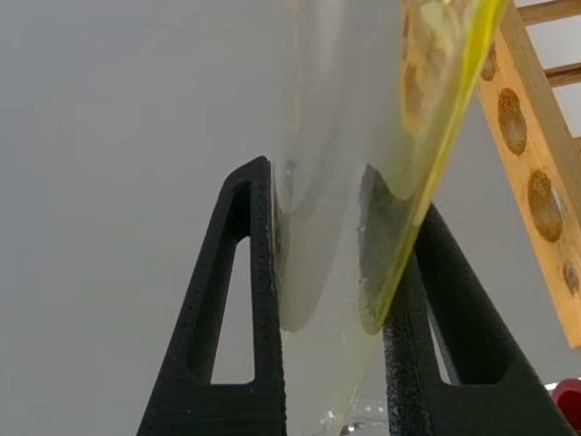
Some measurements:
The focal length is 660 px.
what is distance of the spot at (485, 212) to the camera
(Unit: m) About 0.419 metres.
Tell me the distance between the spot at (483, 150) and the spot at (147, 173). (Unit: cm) About 22.8 centimetres.
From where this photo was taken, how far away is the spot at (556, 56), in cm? About 35.8 centimetres.
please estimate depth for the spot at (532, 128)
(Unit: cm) About 20.0 centimetres.
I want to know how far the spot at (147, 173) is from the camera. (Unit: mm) About 456 millimetres.
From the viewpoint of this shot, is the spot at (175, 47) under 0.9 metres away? Yes.
